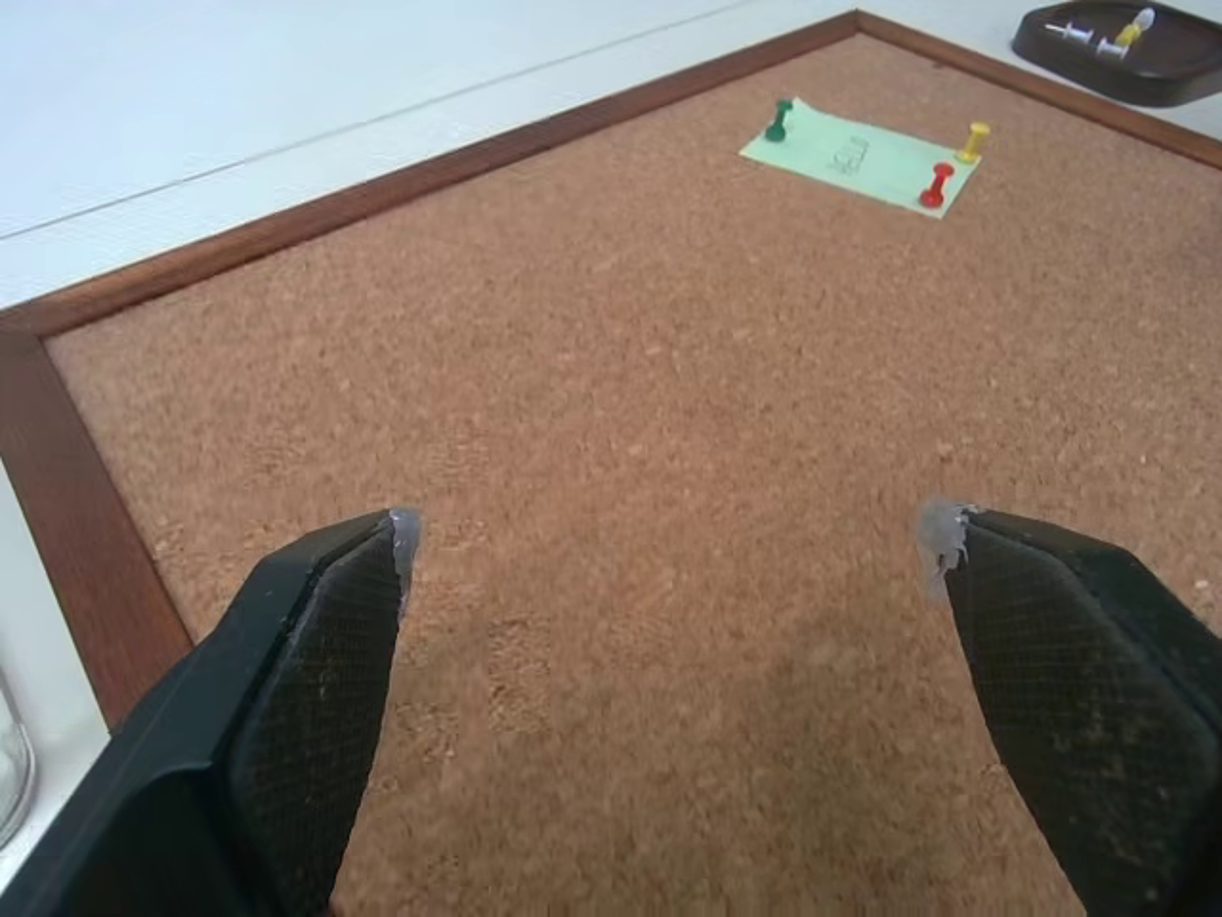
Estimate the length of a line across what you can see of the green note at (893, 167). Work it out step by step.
Physical span ≈ 6.8 cm
Edge pixels: (785, 133), (960, 189)
Apparent span = √((960 - 785)² + (189 - 133)²) = 184 px
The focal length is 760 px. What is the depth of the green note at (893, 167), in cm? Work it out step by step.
Distance = focal length × physical span / apparent span = 760 × 6.8 / 184 = 28.1 cm
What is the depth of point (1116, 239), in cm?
24.4
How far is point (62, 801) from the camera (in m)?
0.133
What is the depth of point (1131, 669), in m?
0.064
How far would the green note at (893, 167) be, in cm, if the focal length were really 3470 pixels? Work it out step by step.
Distance = focal length × physical span / apparent span = 3470 × 6.8 / 184 = 128.2 cm
